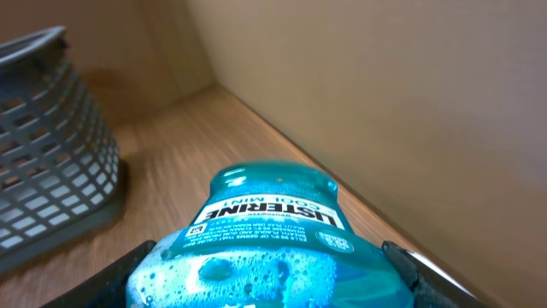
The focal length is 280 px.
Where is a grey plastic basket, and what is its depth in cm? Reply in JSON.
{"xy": [61, 166], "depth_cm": 39.6}
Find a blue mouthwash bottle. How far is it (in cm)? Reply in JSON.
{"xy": [268, 251], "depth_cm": 7.2}
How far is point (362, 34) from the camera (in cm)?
26.4
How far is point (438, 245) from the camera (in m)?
0.31
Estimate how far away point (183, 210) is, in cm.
46.1
